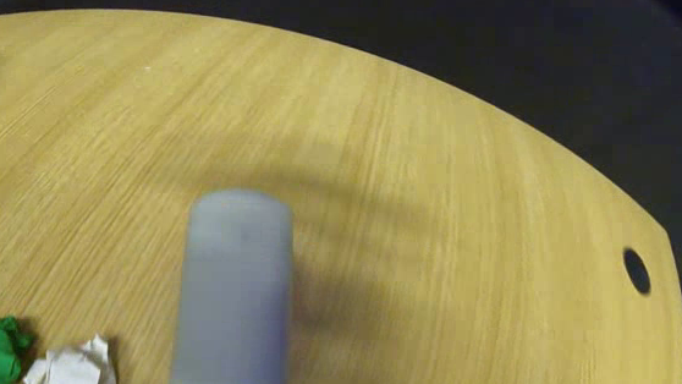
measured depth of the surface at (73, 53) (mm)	277
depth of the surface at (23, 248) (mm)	152
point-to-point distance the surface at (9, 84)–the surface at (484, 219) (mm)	384
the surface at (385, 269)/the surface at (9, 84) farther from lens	surface at (9, 84)
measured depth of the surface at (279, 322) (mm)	103
